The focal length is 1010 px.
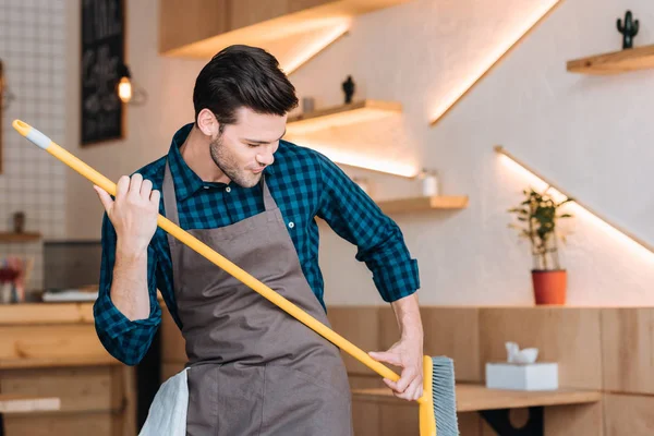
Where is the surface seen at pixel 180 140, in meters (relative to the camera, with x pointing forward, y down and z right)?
(1.93, -0.15, -0.28)

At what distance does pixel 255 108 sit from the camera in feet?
5.69

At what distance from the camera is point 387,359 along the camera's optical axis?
183 cm

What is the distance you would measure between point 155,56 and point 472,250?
8.30ft

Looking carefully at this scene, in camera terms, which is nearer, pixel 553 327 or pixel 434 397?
pixel 434 397

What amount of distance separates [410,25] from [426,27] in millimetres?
98

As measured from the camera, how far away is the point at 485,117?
3625 millimetres

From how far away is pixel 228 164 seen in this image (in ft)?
5.81

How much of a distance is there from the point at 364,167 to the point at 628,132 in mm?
1310

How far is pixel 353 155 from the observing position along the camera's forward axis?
4238mm

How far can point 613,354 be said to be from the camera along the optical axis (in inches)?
117

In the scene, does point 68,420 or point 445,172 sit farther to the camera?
point 68,420

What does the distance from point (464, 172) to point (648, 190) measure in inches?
31.9

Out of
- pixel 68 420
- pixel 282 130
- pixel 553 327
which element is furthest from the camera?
pixel 68 420

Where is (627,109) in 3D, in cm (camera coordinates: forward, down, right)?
(311, -33, 92)

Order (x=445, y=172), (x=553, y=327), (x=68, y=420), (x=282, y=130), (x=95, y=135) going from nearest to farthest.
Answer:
1. (x=282, y=130)
2. (x=553, y=327)
3. (x=445, y=172)
4. (x=68, y=420)
5. (x=95, y=135)

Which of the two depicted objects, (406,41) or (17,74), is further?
(17,74)

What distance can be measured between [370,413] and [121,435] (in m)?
1.35

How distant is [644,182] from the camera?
10.0 ft

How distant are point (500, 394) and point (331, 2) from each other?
5.74 feet

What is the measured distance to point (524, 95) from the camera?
11.4 ft

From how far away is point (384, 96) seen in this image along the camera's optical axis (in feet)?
13.4

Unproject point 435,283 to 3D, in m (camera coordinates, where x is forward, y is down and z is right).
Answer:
(3.83, 0.25, 0.41)
